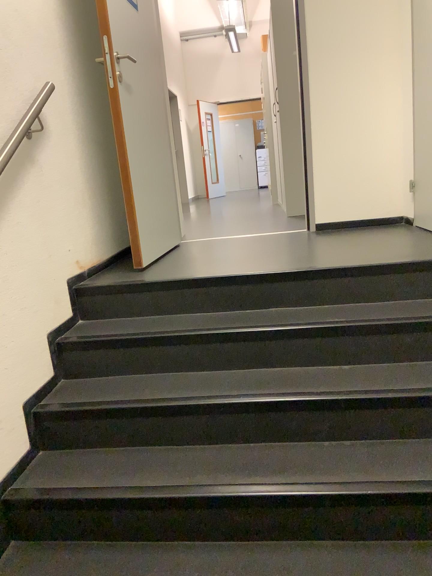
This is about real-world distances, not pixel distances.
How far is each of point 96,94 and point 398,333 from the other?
6.52 ft

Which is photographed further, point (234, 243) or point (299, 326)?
point (234, 243)

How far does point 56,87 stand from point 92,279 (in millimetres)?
909

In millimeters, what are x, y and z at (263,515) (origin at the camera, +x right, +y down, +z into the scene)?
(146, 709, 1451)

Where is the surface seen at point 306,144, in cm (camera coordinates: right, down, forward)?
(58, -88, 305)

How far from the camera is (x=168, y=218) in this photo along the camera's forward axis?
2992mm

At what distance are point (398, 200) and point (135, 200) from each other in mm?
1778

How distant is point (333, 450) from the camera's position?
160 centimetres

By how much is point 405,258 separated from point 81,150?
1650mm

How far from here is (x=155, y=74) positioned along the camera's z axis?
2.98 metres

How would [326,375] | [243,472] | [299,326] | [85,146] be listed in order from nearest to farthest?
[243,472], [326,375], [299,326], [85,146]

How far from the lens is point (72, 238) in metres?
2.25

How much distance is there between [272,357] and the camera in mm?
1892

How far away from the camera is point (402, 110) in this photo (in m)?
3.02

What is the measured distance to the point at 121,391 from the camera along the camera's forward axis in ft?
6.05

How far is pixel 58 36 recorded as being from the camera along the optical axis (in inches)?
89.3

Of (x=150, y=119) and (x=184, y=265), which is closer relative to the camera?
(x=184, y=265)

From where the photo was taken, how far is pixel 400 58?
9.70 feet

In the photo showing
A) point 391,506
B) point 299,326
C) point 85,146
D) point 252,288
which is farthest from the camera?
point 85,146

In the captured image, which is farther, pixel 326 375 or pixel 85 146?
pixel 85 146

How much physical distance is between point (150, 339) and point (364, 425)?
87 cm

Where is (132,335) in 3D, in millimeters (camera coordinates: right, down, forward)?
(-339, 221, 1969)

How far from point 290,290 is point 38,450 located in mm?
1204
